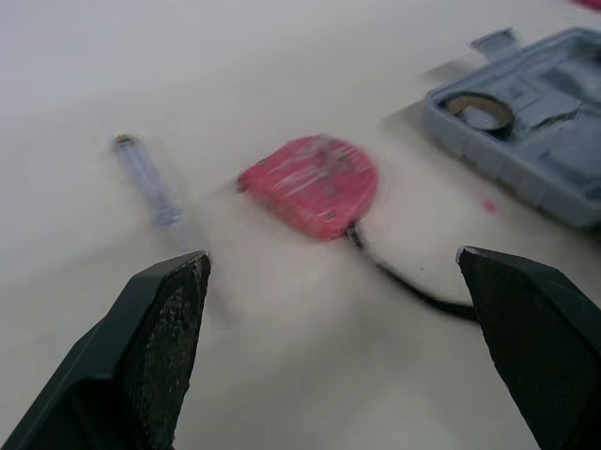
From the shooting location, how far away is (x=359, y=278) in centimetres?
15.4

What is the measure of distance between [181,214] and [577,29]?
0.33 metres

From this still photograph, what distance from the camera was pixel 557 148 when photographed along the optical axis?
7.82 inches

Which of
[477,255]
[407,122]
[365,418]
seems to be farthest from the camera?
[407,122]

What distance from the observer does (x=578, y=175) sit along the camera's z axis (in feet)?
0.61

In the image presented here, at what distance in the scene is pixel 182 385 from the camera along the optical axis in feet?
0.26

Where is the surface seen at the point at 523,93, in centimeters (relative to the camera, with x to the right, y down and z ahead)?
(13.5, -8.1, 22.7)

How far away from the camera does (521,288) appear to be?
7.6 centimetres

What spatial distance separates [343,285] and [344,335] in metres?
0.02

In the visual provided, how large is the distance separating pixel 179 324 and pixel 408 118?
190 mm

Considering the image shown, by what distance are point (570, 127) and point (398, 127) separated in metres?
0.10

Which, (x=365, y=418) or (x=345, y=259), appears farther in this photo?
(x=345, y=259)

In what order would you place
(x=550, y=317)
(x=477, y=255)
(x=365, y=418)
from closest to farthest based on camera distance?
(x=550, y=317), (x=477, y=255), (x=365, y=418)

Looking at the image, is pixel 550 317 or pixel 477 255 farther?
pixel 477 255

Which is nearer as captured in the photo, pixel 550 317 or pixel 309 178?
pixel 550 317

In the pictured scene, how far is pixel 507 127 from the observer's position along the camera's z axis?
0.660 ft

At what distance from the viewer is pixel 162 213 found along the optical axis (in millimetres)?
165

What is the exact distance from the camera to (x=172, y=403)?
7.2cm

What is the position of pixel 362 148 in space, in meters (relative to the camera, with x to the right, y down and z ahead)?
(0.032, -0.041, 0.201)

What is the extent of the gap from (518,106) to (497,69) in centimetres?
3.7

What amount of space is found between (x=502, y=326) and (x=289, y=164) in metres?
0.12

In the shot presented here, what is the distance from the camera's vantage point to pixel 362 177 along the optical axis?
17.6 centimetres

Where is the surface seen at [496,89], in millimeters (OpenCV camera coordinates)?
(118, -83, 226)
